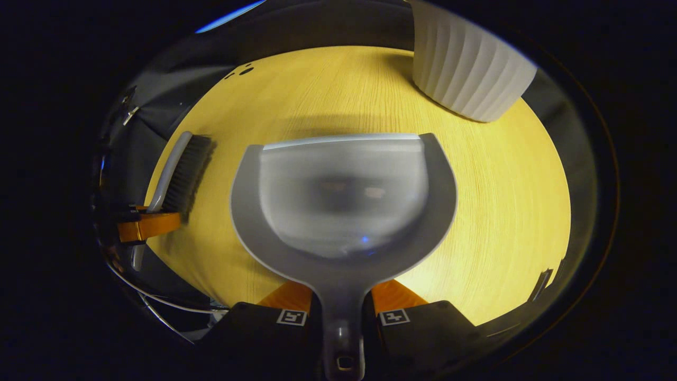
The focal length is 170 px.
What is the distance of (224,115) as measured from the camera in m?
0.232

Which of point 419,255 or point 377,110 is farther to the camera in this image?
point 377,110

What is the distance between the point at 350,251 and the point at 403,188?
8.0 centimetres

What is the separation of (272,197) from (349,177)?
0.258 feet

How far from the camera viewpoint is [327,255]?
13.8 cm

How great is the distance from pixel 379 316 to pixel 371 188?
0.388 ft

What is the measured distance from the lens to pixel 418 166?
0.152 m

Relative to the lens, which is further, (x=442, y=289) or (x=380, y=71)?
(x=380, y=71)

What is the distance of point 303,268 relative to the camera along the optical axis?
118 mm

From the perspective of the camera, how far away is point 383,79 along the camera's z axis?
0.703 feet

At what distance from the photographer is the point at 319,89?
217 mm

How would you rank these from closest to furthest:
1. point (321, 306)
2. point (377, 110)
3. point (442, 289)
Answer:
1. point (321, 306)
2. point (442, 289)
3. point (377, 110)

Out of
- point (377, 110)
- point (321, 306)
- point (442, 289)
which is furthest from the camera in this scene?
point (377, 110)

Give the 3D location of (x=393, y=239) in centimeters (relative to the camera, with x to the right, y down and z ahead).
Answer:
(4.7, 4.4, 13.7)

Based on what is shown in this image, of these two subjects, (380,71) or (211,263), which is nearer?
(211,263)

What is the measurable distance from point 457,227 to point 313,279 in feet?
0.458

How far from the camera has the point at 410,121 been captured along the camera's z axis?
0.582 feet

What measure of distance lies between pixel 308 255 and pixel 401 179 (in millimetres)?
116

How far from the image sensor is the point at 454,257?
0.124 m

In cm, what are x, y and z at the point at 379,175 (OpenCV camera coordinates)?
(3.7, -2.1, 15.4)

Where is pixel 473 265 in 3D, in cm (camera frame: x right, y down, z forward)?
(13.6, 8.2, 11.7)

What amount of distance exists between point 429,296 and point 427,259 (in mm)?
45

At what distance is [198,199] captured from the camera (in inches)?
6.90
